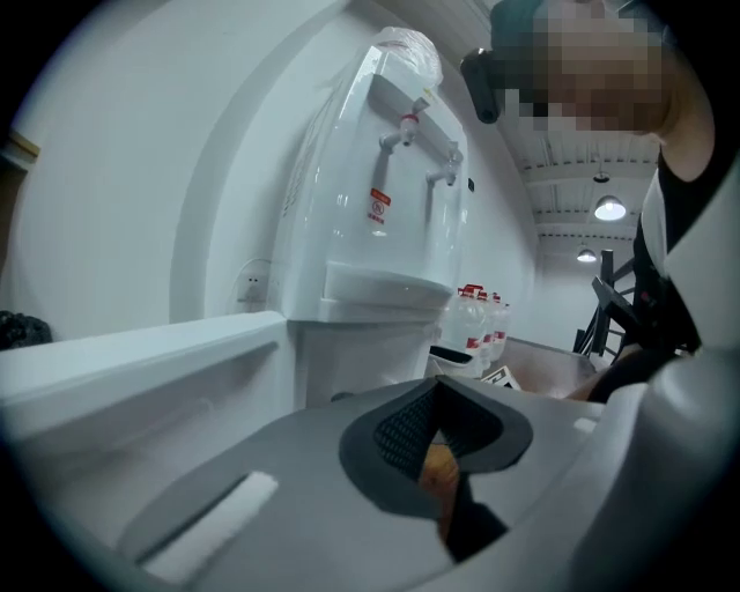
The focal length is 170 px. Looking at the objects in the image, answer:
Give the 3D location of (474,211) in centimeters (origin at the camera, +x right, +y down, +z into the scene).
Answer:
(81.1, -66.8, 120.3)

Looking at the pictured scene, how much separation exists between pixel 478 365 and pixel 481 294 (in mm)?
456

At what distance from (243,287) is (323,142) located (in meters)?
0.463

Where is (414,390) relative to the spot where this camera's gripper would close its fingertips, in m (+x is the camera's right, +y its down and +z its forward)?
(0.015, 0.000, -0.021)

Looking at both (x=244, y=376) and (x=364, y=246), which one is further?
(x=364, y=246)

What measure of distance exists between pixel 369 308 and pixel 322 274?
64mm

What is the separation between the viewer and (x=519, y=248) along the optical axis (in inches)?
84.14

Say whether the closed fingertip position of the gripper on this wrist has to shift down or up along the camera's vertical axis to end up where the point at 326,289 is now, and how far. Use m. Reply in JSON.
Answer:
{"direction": "up", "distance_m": 0.058}

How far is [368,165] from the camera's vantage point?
8.04 inches

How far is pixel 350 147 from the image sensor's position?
0.161 meters

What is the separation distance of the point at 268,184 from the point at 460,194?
53.6 centimetres

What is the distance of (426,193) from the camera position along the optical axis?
278 mm

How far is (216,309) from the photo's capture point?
404 millimetres

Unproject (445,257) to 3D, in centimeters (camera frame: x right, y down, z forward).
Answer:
(13.8, -7.0, 31.3)

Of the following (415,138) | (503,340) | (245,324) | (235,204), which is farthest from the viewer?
(503,340)

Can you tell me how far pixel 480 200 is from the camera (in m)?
1.256

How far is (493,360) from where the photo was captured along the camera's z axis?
3.903 feet

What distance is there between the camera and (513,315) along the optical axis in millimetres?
2244

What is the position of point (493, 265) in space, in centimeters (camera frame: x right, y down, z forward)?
(119.6, -29.0, 153.0)

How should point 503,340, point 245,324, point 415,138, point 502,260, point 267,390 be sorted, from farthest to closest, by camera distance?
1. point 502,260
2. point 503,340
3. point 415,138
4. point 267,390
5. point 245,324

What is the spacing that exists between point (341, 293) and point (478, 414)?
146 mm

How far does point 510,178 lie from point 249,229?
9.754 feet

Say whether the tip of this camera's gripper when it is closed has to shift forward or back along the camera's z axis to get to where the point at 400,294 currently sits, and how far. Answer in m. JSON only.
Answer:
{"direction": "forward", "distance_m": 0.093}

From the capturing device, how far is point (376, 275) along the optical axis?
0.180 metres

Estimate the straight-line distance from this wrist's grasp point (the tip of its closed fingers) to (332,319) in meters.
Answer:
0.083

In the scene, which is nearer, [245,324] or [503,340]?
[245,324]

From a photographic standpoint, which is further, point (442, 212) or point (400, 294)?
point (442, 212)
